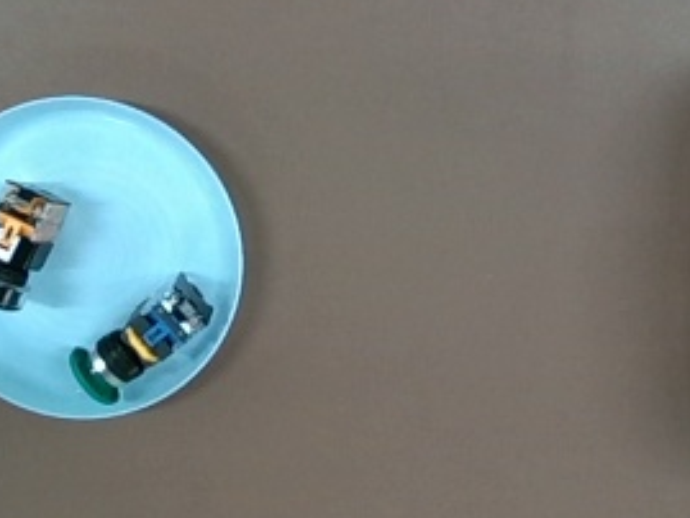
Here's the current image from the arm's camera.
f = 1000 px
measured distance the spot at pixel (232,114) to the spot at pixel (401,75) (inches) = 4
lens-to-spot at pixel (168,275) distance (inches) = 23
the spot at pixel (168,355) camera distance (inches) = 22
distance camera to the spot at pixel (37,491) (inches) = 24
